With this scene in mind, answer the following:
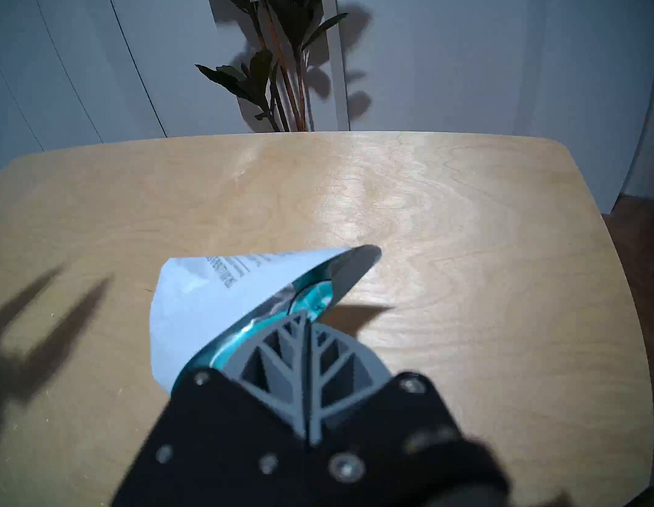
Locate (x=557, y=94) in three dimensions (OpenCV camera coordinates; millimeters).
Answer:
(870, -582, 969)

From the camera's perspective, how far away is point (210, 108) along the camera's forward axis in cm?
163.7

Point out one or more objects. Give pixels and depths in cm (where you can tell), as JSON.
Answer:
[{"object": "wrapper", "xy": [225, 300]}, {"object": "worktop", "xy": [449, 205], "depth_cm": 23.2}]

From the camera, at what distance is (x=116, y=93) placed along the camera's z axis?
1.519m

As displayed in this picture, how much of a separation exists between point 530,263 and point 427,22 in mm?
1339

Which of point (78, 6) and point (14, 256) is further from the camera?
point (78, 6)

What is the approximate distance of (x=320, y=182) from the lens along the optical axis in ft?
0.922

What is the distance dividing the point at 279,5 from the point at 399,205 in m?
1.106

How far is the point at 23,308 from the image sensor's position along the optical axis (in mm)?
216

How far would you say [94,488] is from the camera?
11.8cm

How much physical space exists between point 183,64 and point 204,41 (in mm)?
210

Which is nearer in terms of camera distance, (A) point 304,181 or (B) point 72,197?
(A) point 304,181

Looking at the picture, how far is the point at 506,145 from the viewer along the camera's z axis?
28.0cm

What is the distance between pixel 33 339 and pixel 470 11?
153.2 centimetres

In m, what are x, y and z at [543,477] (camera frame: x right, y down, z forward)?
(0.093, 0.095, 0.105)

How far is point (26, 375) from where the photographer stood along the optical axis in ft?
0.549

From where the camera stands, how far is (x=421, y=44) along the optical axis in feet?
3.786

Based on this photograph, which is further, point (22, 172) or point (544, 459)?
point (22, 172)
